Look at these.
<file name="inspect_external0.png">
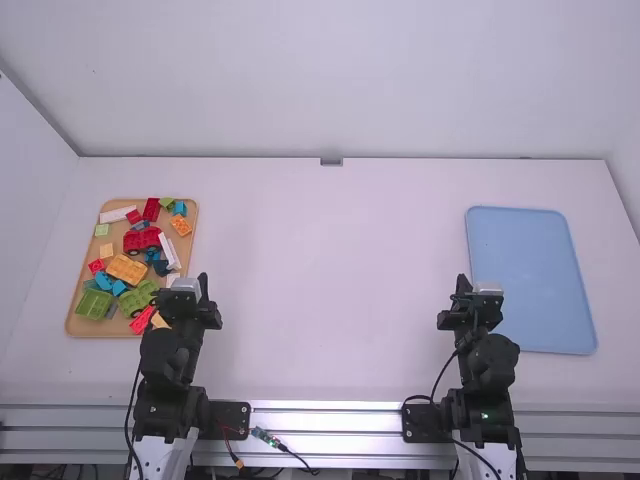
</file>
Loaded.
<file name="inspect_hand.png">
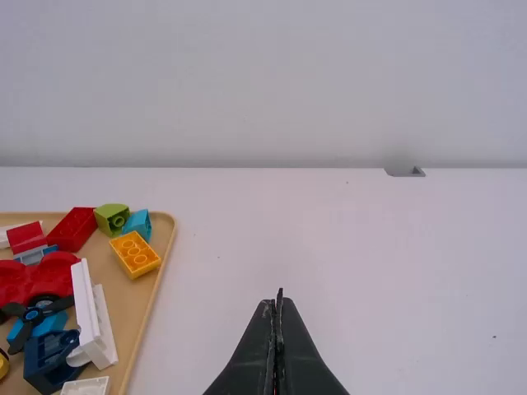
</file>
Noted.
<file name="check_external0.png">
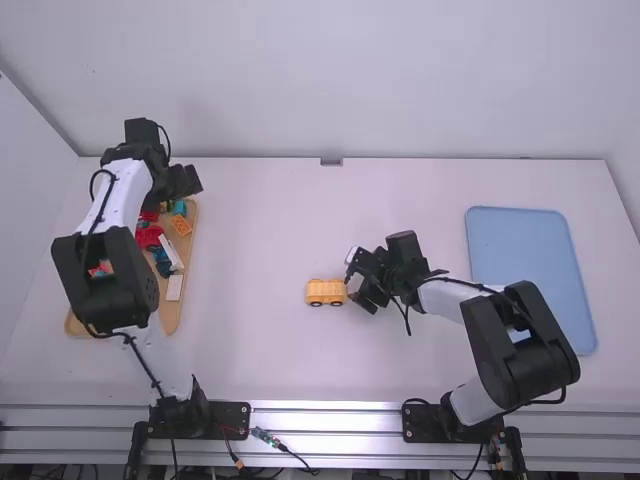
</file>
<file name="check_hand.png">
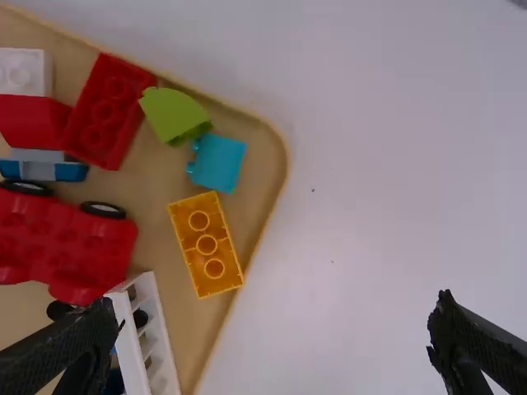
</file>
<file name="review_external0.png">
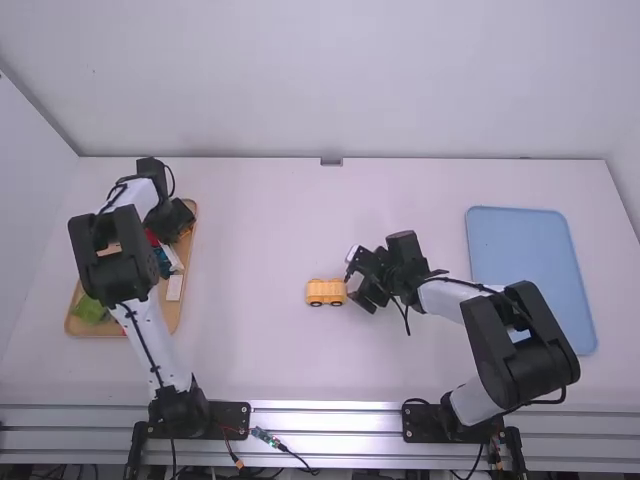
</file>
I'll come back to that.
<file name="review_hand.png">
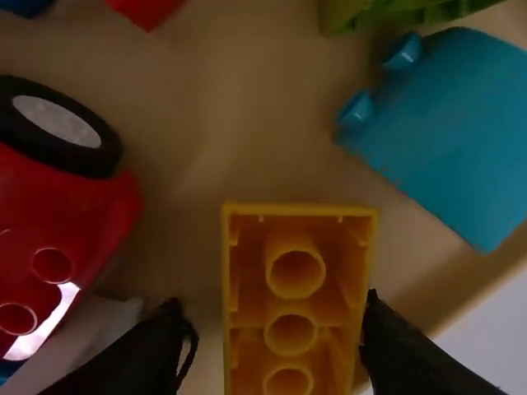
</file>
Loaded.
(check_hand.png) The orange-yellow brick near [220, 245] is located 5in from the end effector's fingertips.
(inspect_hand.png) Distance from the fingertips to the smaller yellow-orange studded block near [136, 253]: 12in.
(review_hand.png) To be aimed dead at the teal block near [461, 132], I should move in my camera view up.
